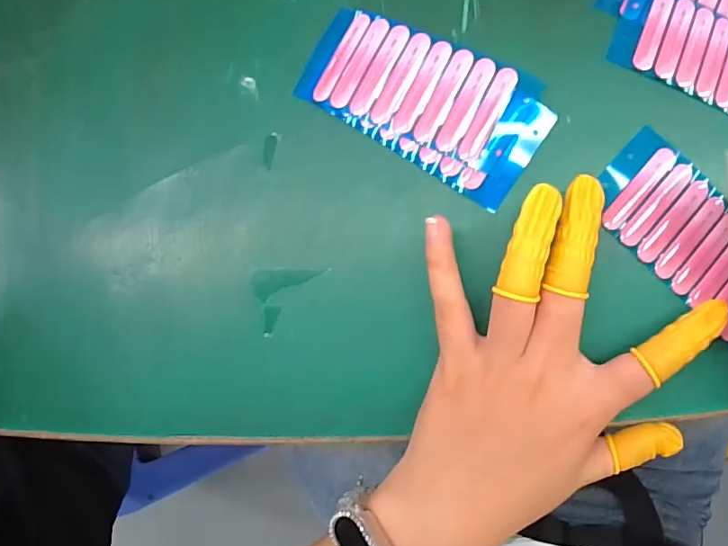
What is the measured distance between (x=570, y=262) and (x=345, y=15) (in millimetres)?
178

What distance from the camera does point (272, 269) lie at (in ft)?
0.934

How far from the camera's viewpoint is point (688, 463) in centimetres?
38.7

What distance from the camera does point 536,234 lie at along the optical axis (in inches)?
8.37

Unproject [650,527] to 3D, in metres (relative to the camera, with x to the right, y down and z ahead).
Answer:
(0.221, 0.204, 0.363)

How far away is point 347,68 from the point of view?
0.269 meters

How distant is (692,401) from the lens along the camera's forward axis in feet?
0.761

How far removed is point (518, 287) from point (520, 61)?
0.119 m

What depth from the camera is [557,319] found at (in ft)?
0.715

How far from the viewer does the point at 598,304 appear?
24.3 centimetres

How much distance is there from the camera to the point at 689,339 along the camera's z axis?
0.671ft

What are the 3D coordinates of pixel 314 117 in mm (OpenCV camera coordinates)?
(-28, -80, 279)

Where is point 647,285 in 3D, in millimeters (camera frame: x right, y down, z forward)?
(133, 4, 237)

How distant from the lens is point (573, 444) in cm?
21.1

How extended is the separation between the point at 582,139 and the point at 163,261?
0.232m
